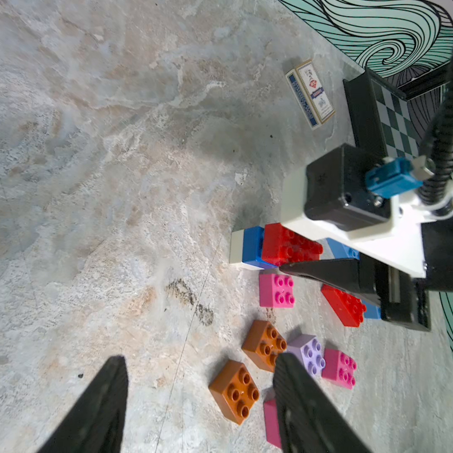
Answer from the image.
1. Let's figure out how wide the orange brick seen at x=234, y=389 is.
(a) 3.5 centimeters
(b) 0.8 centimeters
(c) 1.6 centimeters
(d) 7.7 centimeters
a
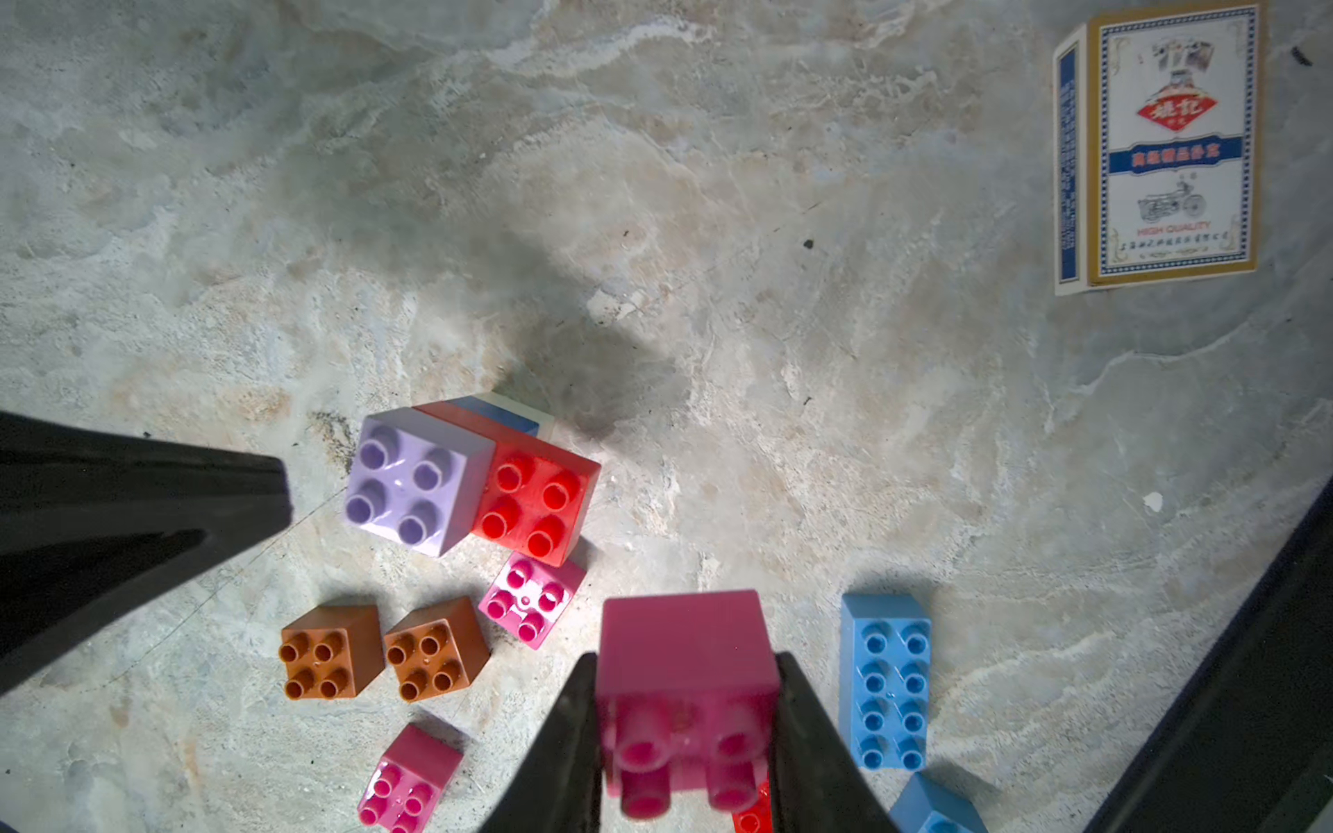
2. Let's figure out how wide the pink square brick seen at x=687, y=666 is.
(a) 1.4 centimeters
(b) 4.6 centimeters
(c) 2.0 centimeters
(d) 3.1 centimeters
d
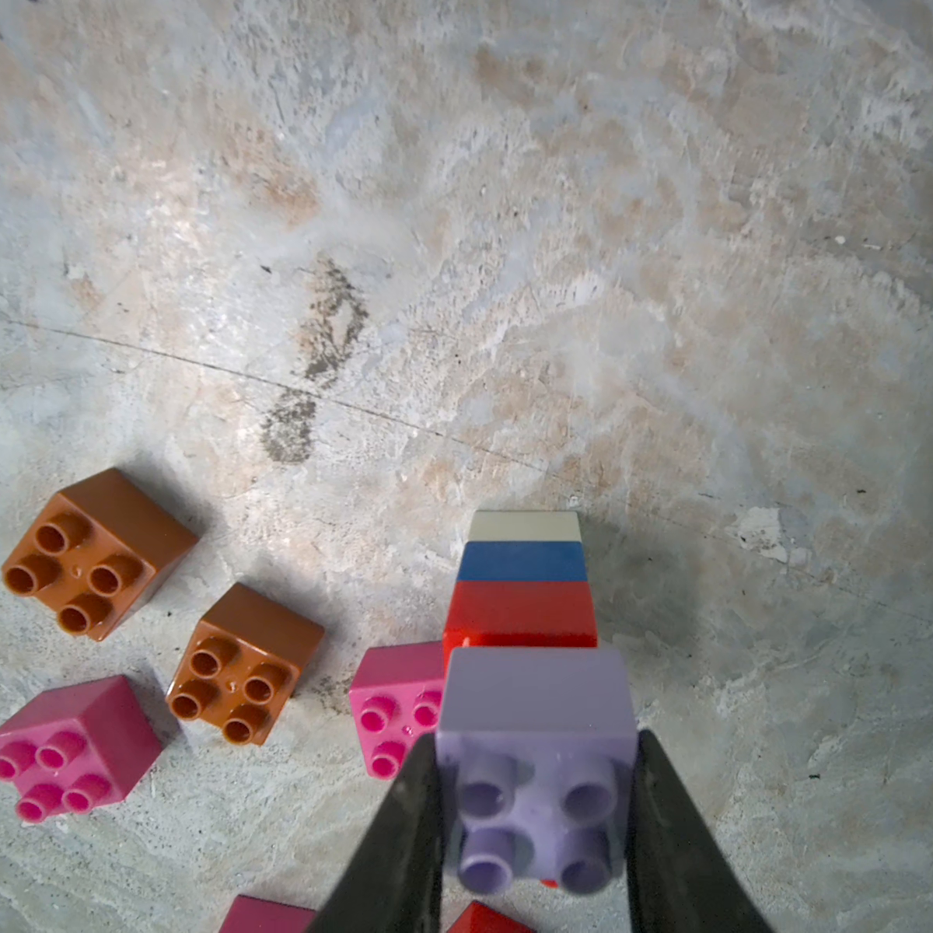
3. Let's figure out how wide the lilac square lego brick seen at x=536, y=743 is.
3.0 centimeters.
